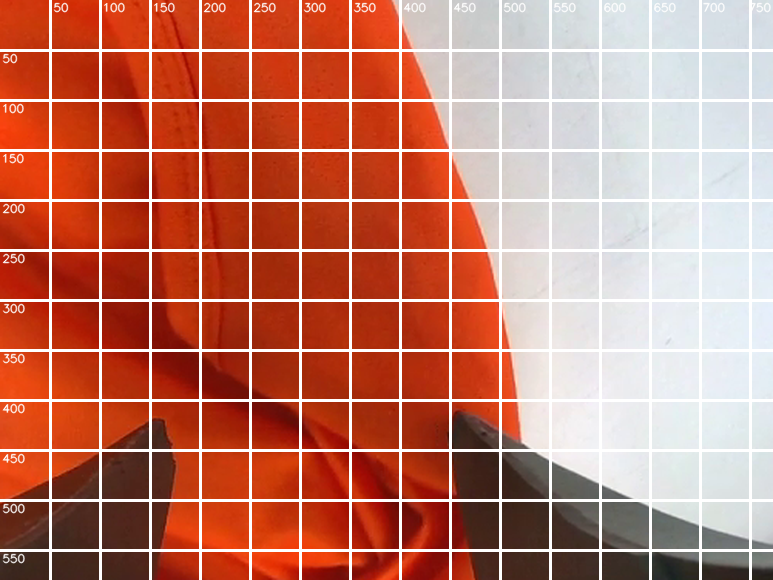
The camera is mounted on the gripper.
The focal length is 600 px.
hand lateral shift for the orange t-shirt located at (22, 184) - Left by 3 inches
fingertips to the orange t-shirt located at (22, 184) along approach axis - 2 inches
